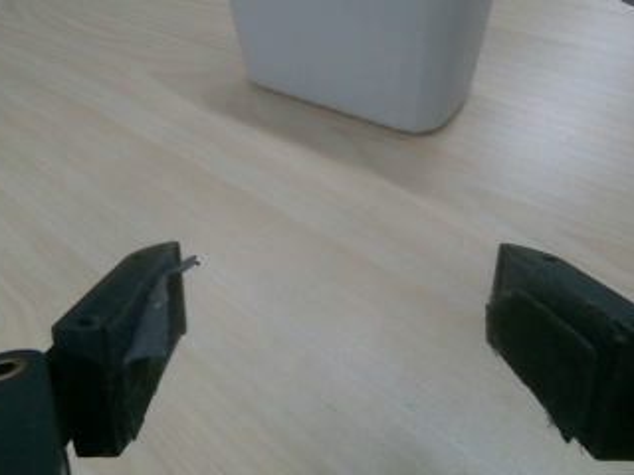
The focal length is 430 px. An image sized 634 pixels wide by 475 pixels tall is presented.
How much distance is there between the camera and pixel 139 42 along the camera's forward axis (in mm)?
348

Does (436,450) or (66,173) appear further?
(66,173)

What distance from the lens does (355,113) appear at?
10.23 inches

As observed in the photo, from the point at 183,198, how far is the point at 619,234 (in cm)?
21.7

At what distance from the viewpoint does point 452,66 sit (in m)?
0.220

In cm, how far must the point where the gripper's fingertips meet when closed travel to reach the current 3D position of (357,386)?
7.5

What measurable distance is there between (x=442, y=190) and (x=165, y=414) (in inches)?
6.61

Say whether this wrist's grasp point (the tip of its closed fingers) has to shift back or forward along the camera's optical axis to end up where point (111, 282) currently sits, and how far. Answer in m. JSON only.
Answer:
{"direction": "back", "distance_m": 0.035}

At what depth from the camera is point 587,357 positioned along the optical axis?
0.239ft

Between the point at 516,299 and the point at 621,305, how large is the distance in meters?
0.020

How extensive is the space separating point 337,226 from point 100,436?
0.161m

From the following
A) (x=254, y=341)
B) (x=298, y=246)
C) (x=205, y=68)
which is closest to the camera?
(x=254, y=341)

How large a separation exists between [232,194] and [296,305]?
0.078 meters

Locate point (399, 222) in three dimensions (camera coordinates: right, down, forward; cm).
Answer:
(4.1, -0.7, 21.6)

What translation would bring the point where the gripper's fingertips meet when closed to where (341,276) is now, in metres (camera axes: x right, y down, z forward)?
(0.008, 0.009, 0.087)

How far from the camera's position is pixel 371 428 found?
0.519 feet

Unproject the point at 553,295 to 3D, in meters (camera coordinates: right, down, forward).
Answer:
(0.044, 0.011, 0.081)

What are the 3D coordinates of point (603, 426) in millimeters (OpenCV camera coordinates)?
(46, 31, 71)

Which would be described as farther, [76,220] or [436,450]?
[76,220]

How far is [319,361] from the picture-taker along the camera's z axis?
175mm

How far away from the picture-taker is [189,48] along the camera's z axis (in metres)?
0.336

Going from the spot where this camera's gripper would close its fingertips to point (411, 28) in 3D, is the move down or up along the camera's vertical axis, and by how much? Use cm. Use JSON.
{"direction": "up", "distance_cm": 10.5}

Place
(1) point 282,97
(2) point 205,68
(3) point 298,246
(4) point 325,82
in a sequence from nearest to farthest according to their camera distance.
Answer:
(3) point 298,246 < (4) point 325,82 < (1) point 282,97 < (2) point 205,68

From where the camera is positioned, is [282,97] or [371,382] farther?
[282,97]

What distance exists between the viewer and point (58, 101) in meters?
0.304

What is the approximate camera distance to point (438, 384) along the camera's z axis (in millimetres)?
167

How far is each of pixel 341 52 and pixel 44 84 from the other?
24.2cm
